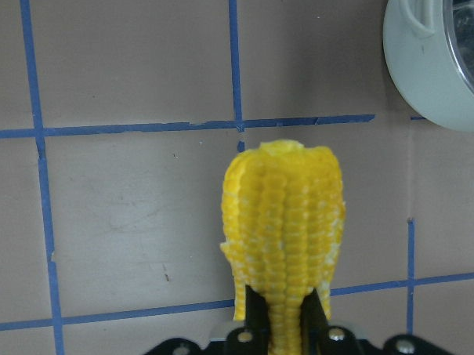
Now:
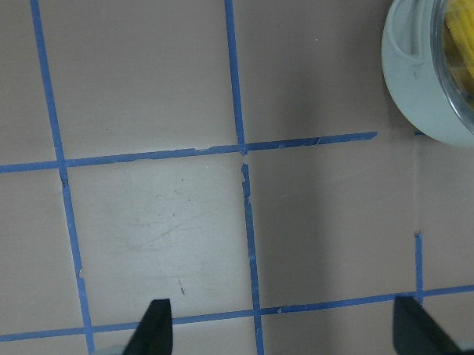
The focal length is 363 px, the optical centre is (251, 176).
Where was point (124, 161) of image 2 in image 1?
[110, 133]
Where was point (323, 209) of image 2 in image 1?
hidden
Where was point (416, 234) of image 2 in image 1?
[409, 221]
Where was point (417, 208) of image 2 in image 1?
[411, 194]
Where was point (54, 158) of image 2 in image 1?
[31, 126]
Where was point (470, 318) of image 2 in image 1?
[459, 308]
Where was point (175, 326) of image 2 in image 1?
[156, 317]
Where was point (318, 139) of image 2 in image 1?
[317, 119]
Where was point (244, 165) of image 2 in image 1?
[240, 143]
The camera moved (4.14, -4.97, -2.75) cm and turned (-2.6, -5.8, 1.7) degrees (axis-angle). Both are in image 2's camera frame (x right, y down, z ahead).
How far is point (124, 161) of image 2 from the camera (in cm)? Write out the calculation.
In image 1: (110, 133)
Lens distortion: small
With the camera's turn undone = (110, 133) rotated by (2.6, 5.8, -1.7) degrees = (149, 121)
Shift in y = 121 − 161 = -40 px
Pixels from centre = 121 − 176 = -55 px
Depth = (focal length × move down − pixels from centre × move ahead) ÷ shift = (363 × (-4.97) − (-55) × (-2.75)) ÷ (-40) = (-1804.11 − 151.25) ÷ (-40) = -1955.36 ÷ (-40) = 48.9 cm
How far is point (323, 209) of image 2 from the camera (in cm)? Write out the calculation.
In image 1: hidden, so can't triangulate
Depth by eye ≈ 50.7 cm
